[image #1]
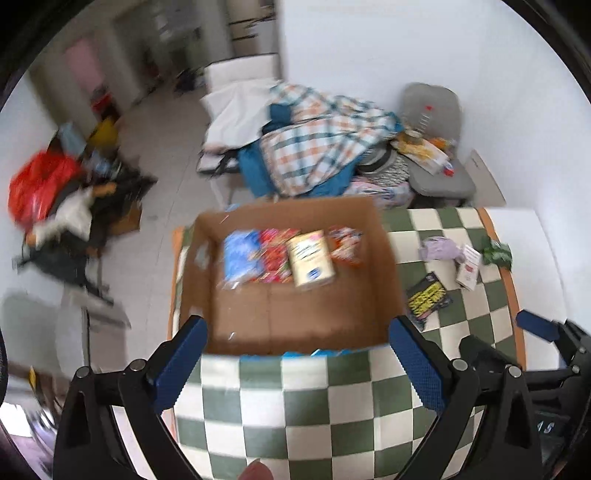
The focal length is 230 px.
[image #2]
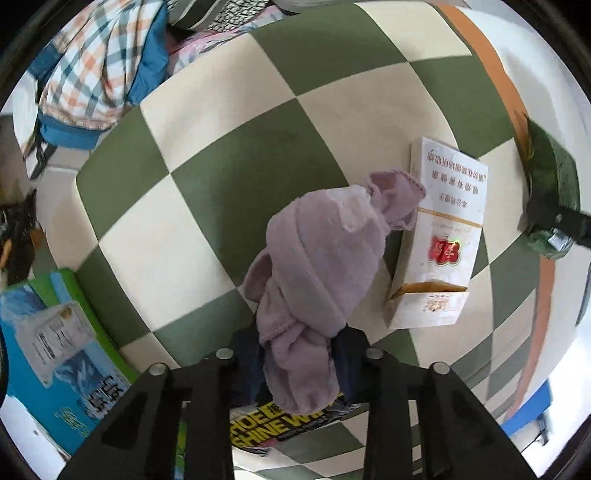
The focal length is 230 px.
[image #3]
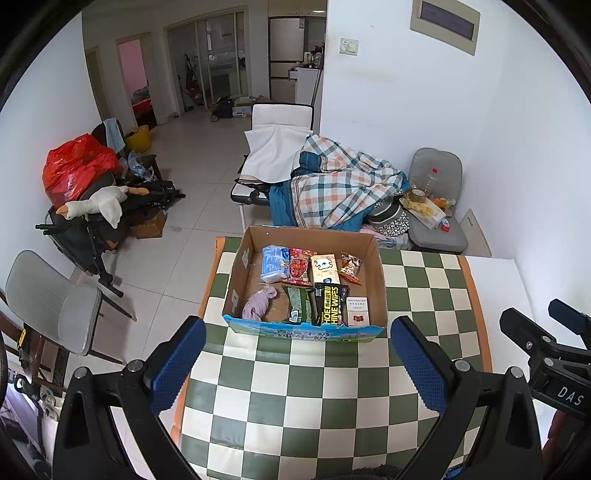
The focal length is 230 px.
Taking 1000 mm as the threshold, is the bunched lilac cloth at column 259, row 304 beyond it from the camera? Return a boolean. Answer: False
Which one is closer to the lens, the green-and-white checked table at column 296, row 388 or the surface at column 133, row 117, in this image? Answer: green-and-white checked table at column 296, row 388
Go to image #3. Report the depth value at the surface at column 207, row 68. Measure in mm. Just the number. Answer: 2822
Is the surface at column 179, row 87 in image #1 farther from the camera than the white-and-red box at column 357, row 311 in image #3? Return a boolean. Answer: True
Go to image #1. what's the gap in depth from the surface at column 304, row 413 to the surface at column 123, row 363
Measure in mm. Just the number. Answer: 659
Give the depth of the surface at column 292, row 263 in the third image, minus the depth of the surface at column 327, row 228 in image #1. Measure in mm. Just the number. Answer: 139
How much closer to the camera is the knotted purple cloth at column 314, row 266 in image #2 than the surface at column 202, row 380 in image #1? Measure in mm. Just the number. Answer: 271
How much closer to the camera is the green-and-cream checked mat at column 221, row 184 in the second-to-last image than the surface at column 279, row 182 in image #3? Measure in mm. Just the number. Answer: 1049
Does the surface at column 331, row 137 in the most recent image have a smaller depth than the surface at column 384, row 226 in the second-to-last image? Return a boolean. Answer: False
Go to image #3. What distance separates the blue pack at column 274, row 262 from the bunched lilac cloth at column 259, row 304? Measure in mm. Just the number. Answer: 115
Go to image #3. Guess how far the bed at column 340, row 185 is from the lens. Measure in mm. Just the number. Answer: 1085
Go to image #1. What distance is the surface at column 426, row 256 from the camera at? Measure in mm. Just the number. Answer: 399
